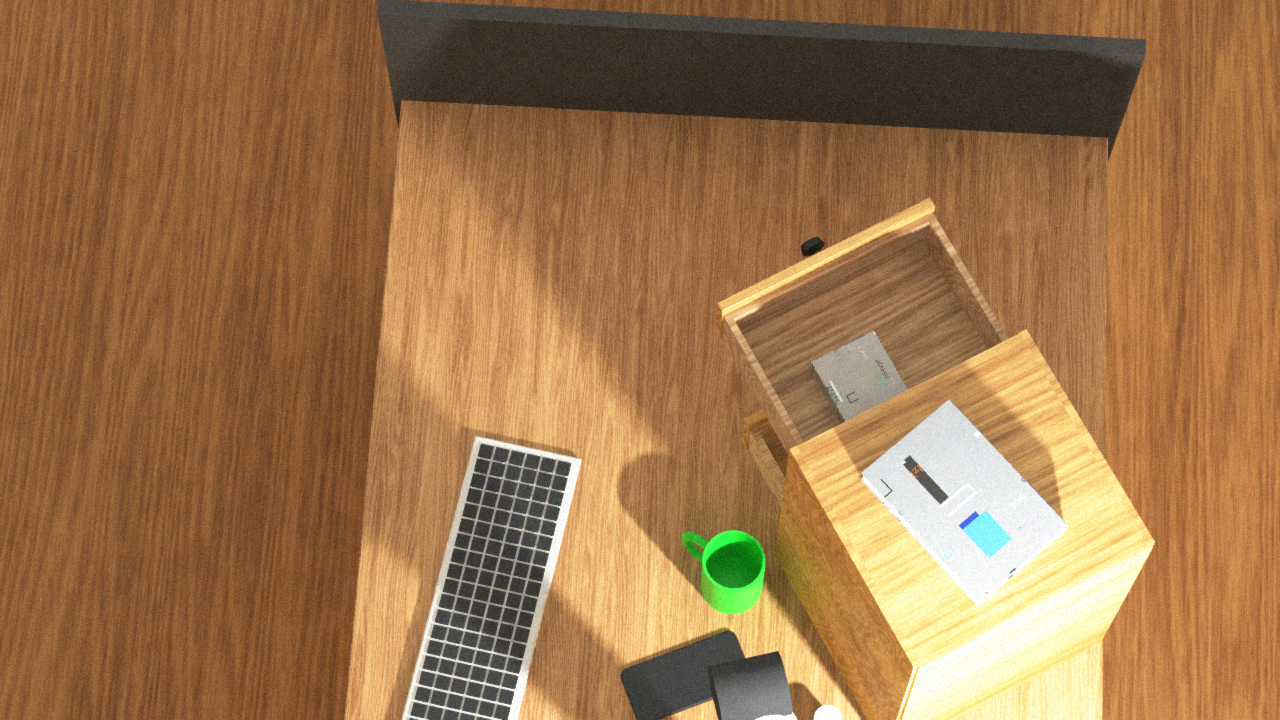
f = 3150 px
the book located at 963,502 range from camera: 3.3 meters
point 1202,369 camera range: 4.5 meters
depth of the phone located at 677,677: 3.7 meters
